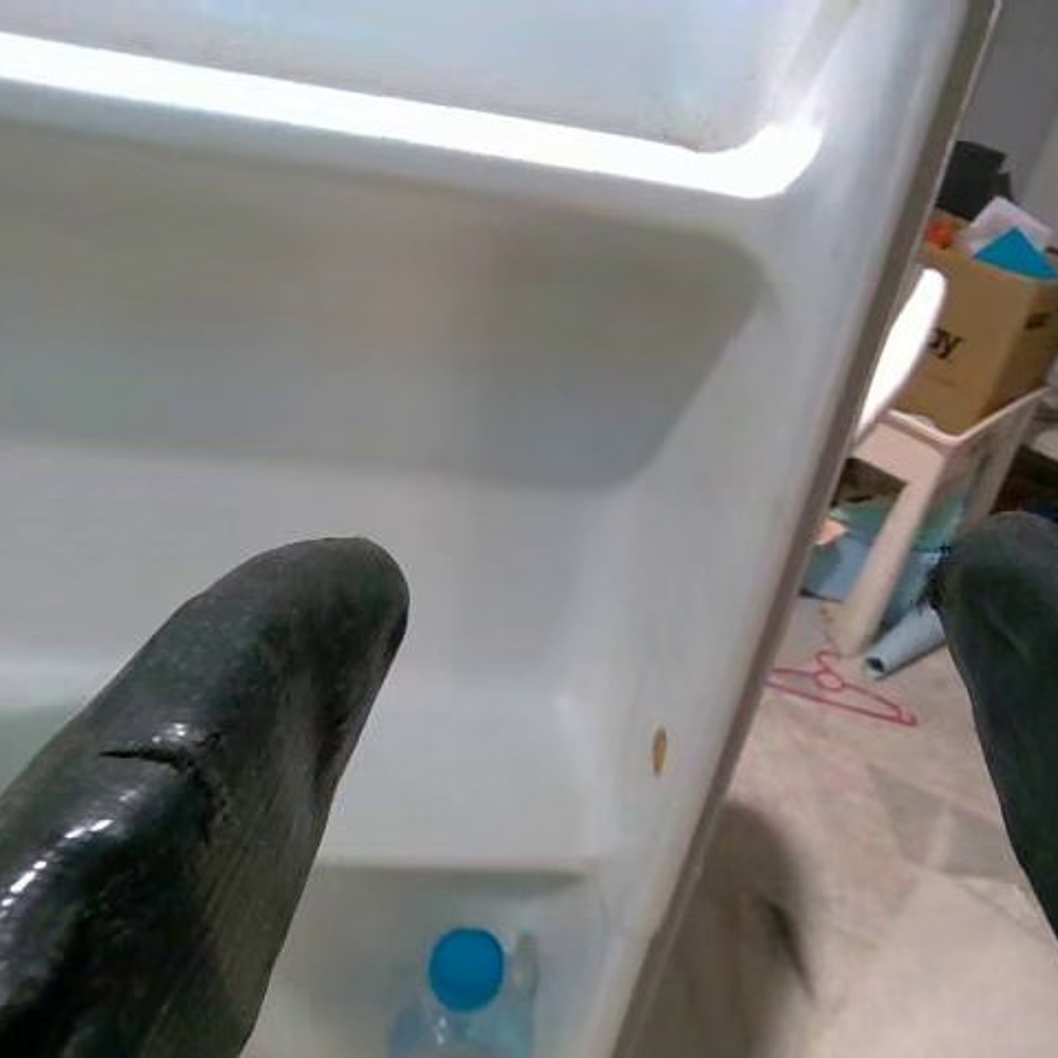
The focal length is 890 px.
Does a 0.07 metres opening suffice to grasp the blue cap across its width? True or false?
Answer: true
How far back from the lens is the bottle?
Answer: 0.357 metres
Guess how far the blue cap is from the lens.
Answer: 0.350 metres
